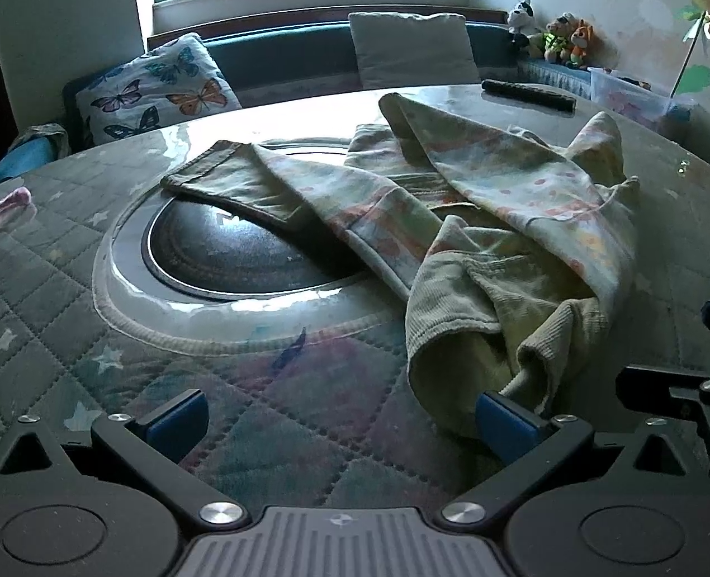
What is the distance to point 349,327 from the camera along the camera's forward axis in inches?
8.64

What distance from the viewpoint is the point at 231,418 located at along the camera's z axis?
17.5cm

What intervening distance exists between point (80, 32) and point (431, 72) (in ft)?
5.586

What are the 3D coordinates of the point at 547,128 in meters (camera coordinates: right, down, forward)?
(0.258, -0.214, 0.485)

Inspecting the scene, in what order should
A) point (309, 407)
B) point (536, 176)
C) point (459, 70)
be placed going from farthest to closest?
point (459, 70), point (536, 176), point (309, 407)

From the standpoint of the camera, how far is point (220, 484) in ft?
0.490

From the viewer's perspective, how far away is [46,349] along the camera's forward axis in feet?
0.688

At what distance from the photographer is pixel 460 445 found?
16.2 cm

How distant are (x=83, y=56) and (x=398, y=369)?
2133mm

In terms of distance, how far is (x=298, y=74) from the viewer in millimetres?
1733

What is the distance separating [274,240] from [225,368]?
118 mm

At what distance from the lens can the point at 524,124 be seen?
0.490 m

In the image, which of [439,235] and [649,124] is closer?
[439,235]

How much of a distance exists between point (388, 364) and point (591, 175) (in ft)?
0.905

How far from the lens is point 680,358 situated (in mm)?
185

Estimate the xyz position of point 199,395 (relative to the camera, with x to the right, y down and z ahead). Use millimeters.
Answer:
(-50, 34, 124)

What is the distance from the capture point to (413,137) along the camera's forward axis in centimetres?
39.6

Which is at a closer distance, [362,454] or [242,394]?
[362,454]

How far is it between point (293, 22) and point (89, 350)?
90.43 inches

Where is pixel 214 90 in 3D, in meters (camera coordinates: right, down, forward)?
(-0.565, -0.809, 1.488)

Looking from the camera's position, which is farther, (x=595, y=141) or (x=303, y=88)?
(x=303, y=88)

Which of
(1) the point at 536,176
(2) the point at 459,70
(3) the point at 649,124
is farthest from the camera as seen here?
(2) the point at 459,70

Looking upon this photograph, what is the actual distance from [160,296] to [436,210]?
0.631 ft
